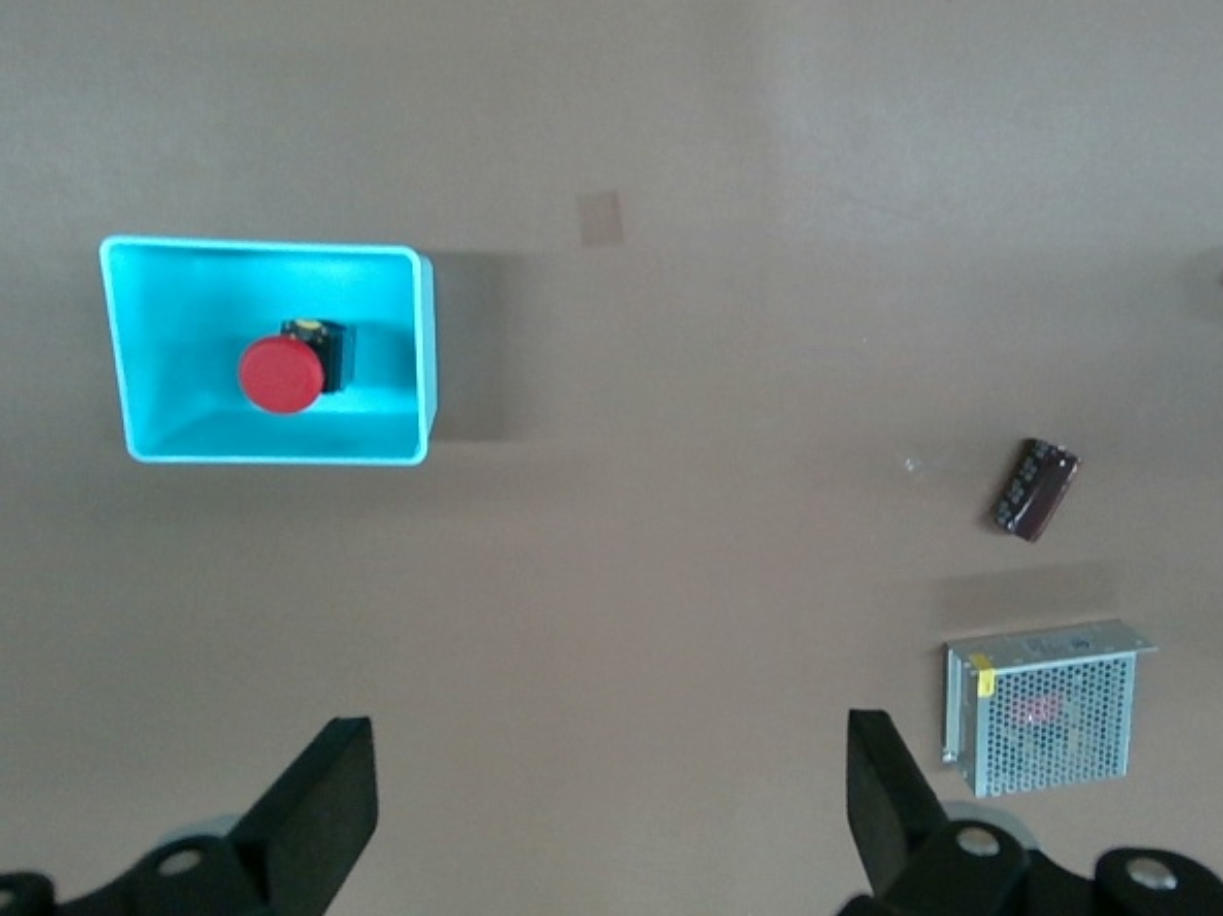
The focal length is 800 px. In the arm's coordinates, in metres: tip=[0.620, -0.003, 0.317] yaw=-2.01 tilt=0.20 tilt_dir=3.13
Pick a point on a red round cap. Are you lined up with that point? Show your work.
Red round cap: at (281, 378)
Spot straight below the gripper: (601, 389)
Gap right in the picture ≈ -0.152 m
Gap up in the picture ≈ 0.029 m
Picture right, in the arm's axes = (cos(yaw), sin(yaw)) = (cos(-2.01), sin(-2.01)) = (-0.425, -0.905)
Picture up, in the arm's axes = (-sin(yaw), cos(yaw)) = (0.905, -0.425)
Move = gap right * picture right + gap up * picture up = -0.152 * (-0.425, -0.905) + 0.029 * (0.905, -0.425) = (0.091, 0.125) m
New position = tip + move = (0.620, -0.003) + (0.091, 0.125) = (0.711, 0.122) m
Distance to move = sqrt(0.091^2 + 0.125^2) = 0.155 m
Lined up (within 0.02 m)? 0.155 >= 0.02, so no
